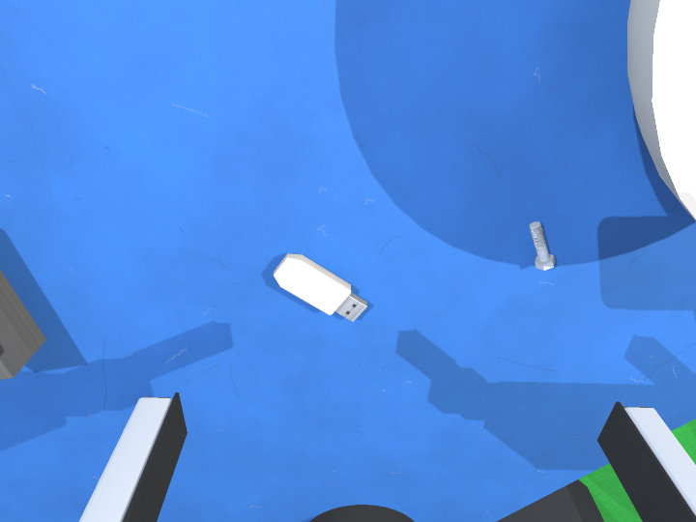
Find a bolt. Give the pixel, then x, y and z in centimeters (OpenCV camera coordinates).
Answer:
(541, 247), at (8.9, -0.6, 20.9)

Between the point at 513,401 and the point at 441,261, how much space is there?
11.0 cm

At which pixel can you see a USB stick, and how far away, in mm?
[318,286], 218 mm

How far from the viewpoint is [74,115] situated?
0.18 metres

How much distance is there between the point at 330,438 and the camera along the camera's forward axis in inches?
11.15

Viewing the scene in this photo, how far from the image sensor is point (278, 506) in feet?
1.04

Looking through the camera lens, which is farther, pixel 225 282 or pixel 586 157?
pixel 225 282

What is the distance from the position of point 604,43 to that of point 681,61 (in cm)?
2.8

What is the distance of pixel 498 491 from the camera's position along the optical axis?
312mm

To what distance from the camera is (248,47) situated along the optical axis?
172 millimetres

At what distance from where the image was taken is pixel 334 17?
0.547ft

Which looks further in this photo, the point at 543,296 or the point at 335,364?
the point at 335,364

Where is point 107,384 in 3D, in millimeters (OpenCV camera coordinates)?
(-137, 70, 259)

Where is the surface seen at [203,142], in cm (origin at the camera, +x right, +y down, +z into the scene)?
(-6.0, -4.9, 19.0)

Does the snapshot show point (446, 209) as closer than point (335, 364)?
Yes

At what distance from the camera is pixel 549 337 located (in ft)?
0.80

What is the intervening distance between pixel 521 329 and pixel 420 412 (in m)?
0.08

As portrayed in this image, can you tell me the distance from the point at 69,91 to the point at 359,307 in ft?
0.50

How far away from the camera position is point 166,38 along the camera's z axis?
6.69 inches
